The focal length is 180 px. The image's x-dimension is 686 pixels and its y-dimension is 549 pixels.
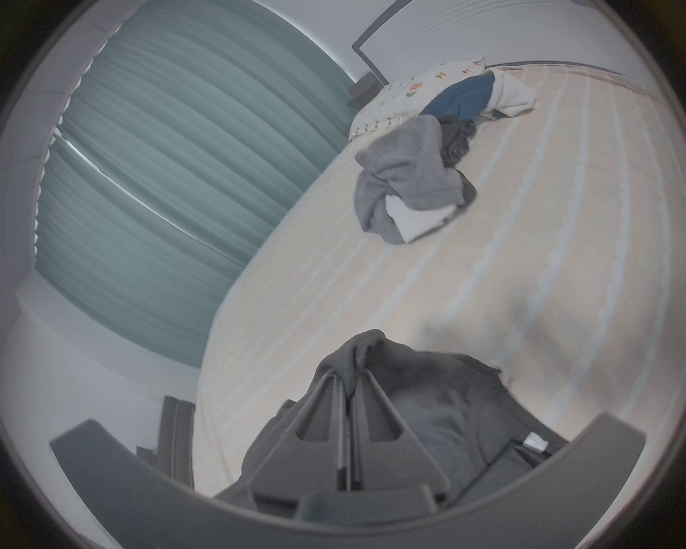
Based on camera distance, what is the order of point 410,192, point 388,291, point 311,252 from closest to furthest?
point 410,192 < point 388,291 < point 311,252

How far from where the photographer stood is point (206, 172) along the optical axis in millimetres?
1074

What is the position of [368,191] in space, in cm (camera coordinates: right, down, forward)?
(5.0, -15.7, 33.2)

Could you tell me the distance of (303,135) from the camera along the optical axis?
1.194 metres

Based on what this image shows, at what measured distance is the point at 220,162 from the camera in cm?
108.1

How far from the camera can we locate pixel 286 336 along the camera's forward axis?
41.4cm

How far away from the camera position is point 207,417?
20.52 inches

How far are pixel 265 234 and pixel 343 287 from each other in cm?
131.8

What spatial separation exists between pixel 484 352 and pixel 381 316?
0.469 feet

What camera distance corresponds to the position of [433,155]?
213 mm

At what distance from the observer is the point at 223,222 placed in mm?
1287

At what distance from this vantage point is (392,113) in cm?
58.2

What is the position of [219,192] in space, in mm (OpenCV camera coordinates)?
(-938, -622, 1180)

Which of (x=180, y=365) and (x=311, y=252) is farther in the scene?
(x=180, y=365)

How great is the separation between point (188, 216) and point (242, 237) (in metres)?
0.484

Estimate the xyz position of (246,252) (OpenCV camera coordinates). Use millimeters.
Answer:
(-815, -185, 1462)

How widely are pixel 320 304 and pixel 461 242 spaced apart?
0.280 meters

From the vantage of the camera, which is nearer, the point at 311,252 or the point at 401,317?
the point at 401,317

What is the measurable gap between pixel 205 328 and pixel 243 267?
0.905 meters

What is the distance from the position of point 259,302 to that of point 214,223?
1069 mm

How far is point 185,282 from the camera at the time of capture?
4.598 feet

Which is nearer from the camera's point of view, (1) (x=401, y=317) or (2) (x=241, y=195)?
(1) (x=401, y=317)

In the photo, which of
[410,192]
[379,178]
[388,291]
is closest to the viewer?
[410,192]
